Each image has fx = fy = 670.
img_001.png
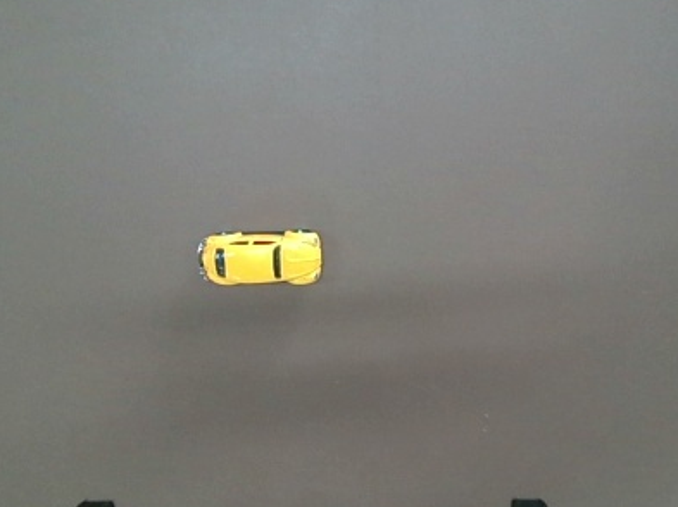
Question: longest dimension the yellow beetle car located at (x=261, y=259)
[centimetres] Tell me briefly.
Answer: About 11.0 cm, I think.

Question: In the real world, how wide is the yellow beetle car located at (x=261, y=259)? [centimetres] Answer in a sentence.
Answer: It's about 4.4 cm across.

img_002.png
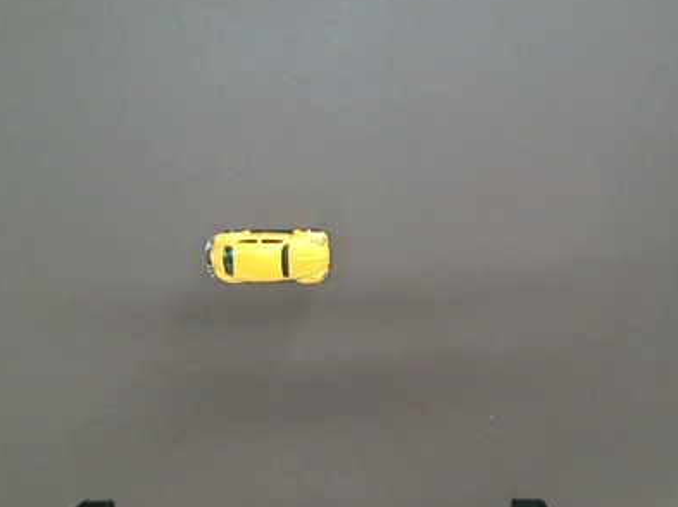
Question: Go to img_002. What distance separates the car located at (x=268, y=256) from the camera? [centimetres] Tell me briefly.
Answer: Roughly 58.3 cm.

